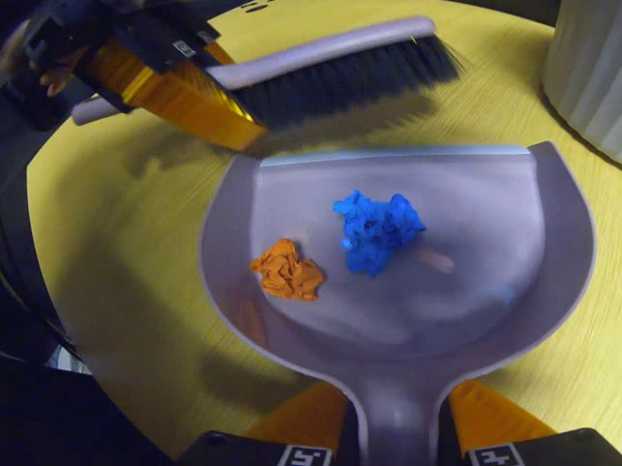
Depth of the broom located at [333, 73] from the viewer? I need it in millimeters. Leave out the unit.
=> 143
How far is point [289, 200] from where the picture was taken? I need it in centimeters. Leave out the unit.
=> 19.2
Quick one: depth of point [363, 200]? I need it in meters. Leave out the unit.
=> 0.174
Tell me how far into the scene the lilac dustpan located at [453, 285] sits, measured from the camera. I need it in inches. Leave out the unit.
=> 5.5
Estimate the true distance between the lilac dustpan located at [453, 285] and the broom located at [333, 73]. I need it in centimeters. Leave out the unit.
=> 14.0
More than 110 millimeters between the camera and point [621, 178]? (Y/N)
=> Y
